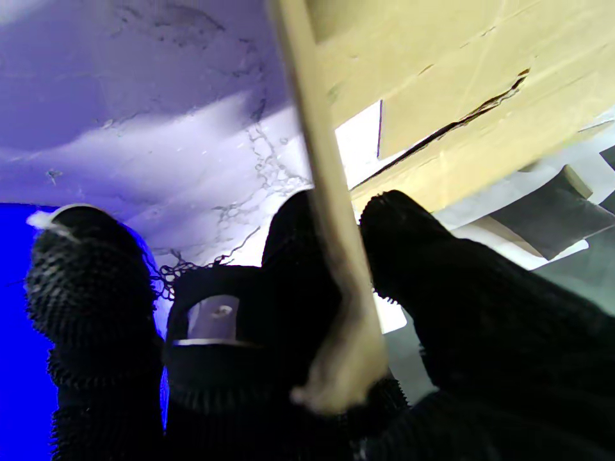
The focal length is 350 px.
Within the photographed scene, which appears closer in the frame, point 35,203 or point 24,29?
point 24,29

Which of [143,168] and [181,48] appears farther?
[143,168]

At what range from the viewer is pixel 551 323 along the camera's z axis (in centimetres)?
6.4

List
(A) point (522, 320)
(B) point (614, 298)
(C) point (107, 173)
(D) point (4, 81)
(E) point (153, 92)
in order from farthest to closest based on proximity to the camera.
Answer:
(B) point (614, 298), (C) point (107, 173), (E) point (153, 92), (D) point (4, 81), (A) point (522, 320)

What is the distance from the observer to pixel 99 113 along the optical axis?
113 millimetres

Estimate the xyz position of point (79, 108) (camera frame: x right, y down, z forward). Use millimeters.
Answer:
(-73, -39, 108)

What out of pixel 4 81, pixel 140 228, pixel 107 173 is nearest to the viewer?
pixel 4 81

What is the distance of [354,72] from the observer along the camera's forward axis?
0.159 m

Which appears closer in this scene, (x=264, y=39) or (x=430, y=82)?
(x=264, y=39)

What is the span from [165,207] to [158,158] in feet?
0.149

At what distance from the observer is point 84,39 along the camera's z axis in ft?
0.296

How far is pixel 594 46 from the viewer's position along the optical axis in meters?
0.271

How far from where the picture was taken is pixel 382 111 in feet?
0.668

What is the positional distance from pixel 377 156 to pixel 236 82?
151 millimetres

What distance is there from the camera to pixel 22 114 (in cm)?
10.0

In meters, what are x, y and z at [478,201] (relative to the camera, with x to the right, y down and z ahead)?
(0.381, -0.065, 0.805)

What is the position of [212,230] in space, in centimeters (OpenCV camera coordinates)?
(-6.8, 0.0, 24.8)

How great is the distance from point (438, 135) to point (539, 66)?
77mm

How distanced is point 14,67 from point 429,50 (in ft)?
0.545

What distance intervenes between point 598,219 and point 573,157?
0.556 ft

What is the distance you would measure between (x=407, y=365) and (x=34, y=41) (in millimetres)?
748

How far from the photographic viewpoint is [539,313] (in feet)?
0.215

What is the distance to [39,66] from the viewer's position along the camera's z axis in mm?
90
